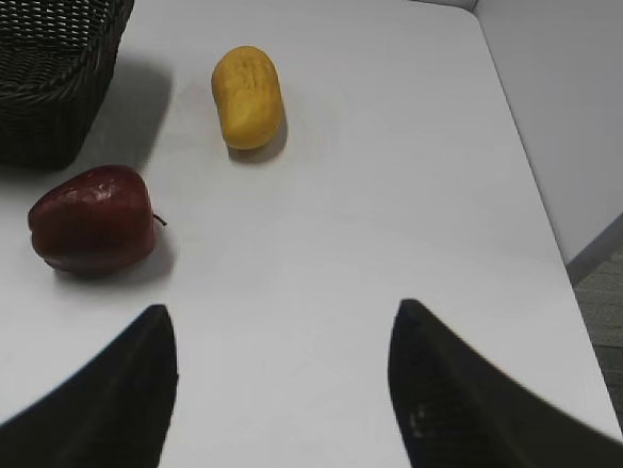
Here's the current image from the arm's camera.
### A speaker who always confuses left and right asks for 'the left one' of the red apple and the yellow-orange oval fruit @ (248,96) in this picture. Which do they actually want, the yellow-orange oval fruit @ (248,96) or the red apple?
The yellow-orange oval fruit

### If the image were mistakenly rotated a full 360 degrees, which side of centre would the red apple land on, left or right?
Left

